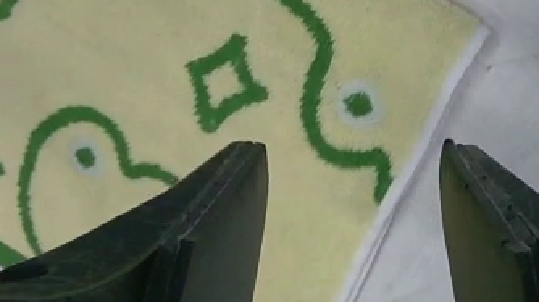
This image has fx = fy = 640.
Q1. Tell me the distance from the camera to the towel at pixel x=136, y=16. Reply in plain English.
A1. I'd say 281 mm.

Q2. Operator question: is the towel to the gripper's left in this view?
A2. Yes

